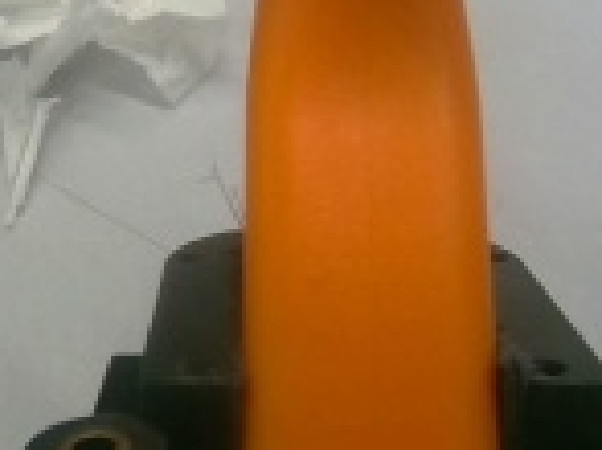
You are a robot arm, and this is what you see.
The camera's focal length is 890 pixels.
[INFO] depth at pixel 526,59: 11.0in
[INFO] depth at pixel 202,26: 11.3in
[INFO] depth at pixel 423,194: 3.3in
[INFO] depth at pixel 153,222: 10.2in
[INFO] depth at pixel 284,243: 3.2in
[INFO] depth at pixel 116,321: 9.4in
